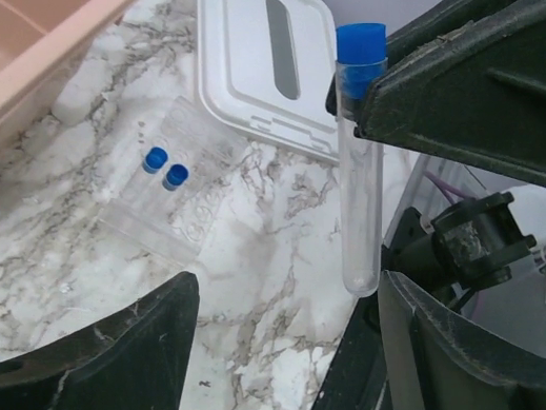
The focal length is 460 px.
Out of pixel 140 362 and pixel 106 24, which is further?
pixel 106 24

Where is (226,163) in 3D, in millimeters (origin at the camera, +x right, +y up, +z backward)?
(-44, 40, -457)

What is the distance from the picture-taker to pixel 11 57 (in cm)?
37.3

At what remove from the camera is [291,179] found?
0.499 meters

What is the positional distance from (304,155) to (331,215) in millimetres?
77

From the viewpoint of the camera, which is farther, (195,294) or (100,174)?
(100,174)

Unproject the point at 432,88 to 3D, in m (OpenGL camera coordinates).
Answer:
(0.040, 0.029, -0.111)

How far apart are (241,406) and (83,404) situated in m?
0.307

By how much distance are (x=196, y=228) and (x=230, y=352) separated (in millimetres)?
110

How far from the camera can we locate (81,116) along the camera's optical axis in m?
0.393

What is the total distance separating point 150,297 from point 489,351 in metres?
0.082

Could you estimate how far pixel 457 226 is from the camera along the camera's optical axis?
0.434 m

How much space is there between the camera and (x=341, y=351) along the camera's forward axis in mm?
428

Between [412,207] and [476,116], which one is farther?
[412,207]

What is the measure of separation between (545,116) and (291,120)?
1.350 feet

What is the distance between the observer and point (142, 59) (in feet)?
1.501

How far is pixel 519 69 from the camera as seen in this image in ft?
0.378

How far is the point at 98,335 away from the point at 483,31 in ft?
0.365

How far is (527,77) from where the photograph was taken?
11.6 centimetres

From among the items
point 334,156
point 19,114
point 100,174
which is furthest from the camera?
point 334,156

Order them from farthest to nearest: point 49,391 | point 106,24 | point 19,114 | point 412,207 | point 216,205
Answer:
1. point 412,207
2. point 216,205
3. point 19,114
4. point 106,24
5. point 49,391

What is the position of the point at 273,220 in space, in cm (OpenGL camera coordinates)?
(0.1, -1.6, -45.7)

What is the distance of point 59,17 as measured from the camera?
1.132 ft
